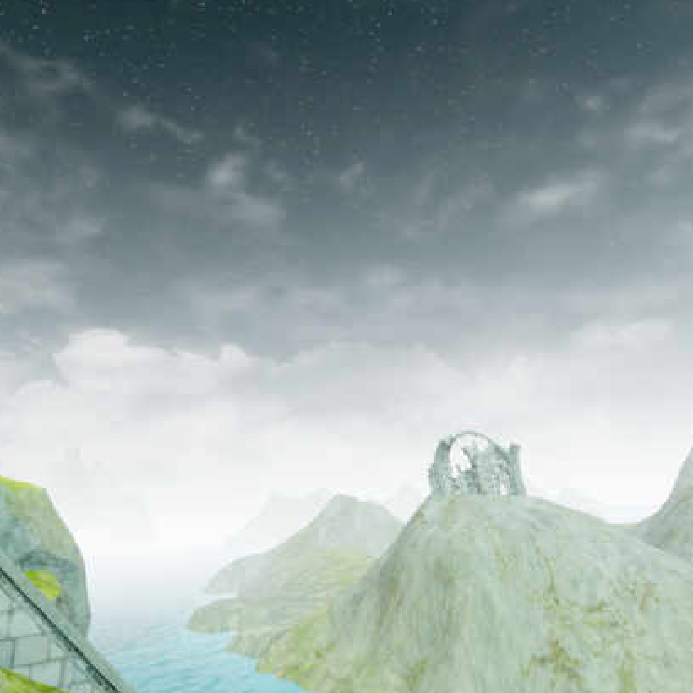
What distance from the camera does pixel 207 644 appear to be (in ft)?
166

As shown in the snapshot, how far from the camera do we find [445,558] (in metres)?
30.7

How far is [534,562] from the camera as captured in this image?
30173mm

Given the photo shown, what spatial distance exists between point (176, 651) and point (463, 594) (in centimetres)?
3521

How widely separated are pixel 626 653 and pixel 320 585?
33752 mm

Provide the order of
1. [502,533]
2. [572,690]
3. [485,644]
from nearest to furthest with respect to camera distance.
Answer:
[572,690], [485,644], [502,533]

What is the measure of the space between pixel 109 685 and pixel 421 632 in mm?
23489

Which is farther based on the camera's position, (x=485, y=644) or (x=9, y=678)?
(x=485, y=644)

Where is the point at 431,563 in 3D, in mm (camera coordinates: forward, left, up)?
(31174, -4140, -11114)

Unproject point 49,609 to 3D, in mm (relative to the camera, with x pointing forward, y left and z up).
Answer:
(9032, 4935, -4240)

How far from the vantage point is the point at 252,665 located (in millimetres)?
39610

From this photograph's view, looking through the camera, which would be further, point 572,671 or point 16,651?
point 572,671

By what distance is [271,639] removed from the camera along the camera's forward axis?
3945 cm

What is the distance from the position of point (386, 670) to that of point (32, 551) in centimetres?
2278

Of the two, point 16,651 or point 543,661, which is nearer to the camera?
point 16,651

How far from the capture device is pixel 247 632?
142 feet

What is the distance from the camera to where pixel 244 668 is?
40012 mm

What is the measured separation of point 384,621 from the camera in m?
32.2

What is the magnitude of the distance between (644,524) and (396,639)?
64.3ft

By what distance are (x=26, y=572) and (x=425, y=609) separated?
22.8m

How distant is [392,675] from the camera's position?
29.7 metres

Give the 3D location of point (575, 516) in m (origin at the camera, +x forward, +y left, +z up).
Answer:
(32.24, -11.89, -8.72)

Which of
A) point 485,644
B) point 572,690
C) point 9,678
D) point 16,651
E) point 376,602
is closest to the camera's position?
point 9,678
